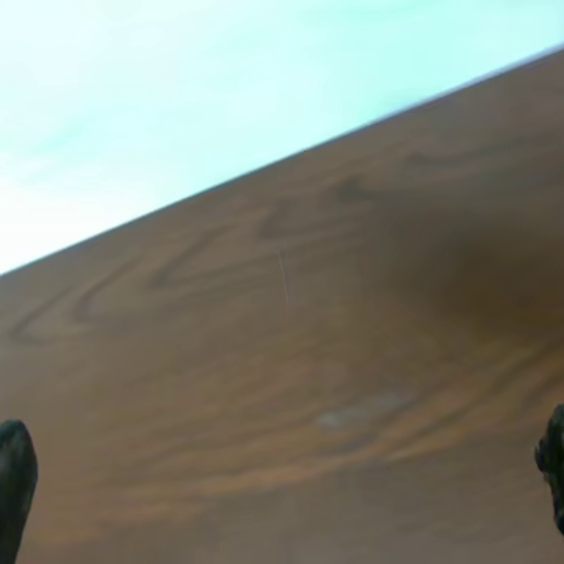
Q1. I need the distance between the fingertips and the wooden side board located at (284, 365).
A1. ~36.5 cm

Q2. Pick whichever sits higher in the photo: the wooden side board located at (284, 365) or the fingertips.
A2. the wooden side board located at (284, 365)

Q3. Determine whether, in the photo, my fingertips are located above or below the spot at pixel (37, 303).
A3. below

